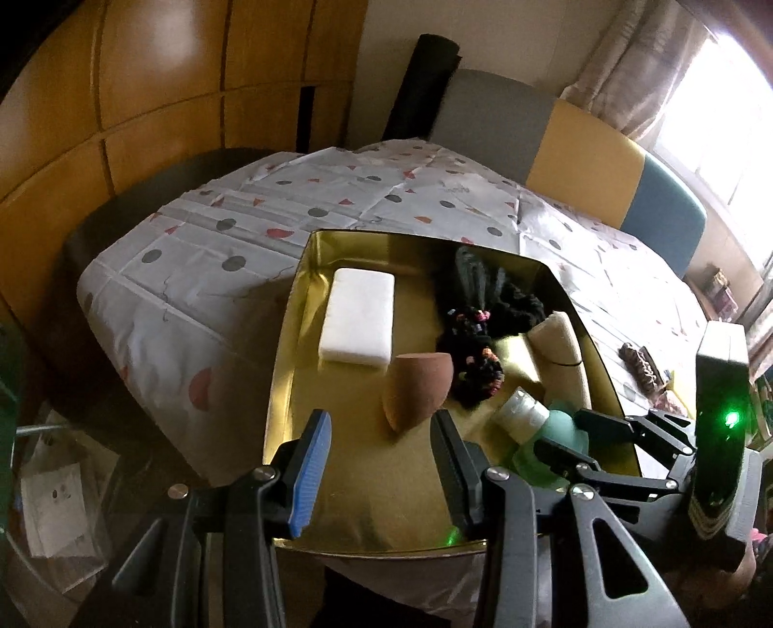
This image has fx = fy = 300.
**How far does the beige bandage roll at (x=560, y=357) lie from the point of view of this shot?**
22.7 cm

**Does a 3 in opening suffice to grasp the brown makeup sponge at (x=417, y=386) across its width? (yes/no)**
Yes

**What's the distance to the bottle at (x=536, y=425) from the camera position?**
19.4 cm

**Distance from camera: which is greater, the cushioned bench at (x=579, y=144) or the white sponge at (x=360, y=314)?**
The cushioned bench

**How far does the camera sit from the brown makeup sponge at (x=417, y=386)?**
19.8 cm

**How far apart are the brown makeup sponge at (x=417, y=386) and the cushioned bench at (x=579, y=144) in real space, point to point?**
104.4 cm

